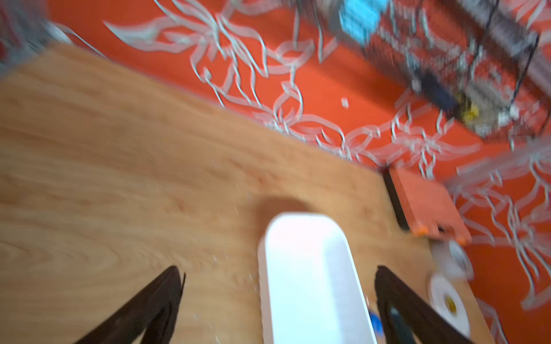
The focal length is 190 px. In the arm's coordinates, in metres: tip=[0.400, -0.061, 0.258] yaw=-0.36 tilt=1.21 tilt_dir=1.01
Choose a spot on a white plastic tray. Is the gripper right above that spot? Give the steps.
White plastic tray: at (314, 308)
Going straight down, the gripper lands at: (199, 314)
Error right in the picture ~ 0.189 m
Error up in the picture ~ 0.012 m
Picture right, in the arm's axes = (cos(yaw), sin(yaw)) = (cos(-0.36), sin(-0.36)) = (0.936, -0.352)
Picture up, in the arm's axes = (-sin(yaw), cos(yaw)) = (0.352, 0.936)
Move = error right * picture right + error up * picture up = 0.189 * (0.936, -0.352) + 0.012 * (0.352, 0.936) = (0.181, -0.055) m
Goal = tip + move = (0.400, -0.061) + (0.181, -0.055) = (0.581, -0.116) m
Distance to move = sqrt(0.181**2 + (-0.055)**2) = 0.189 m
Lined up (within 0.02 m)? 0.189 >= 0.02, so no
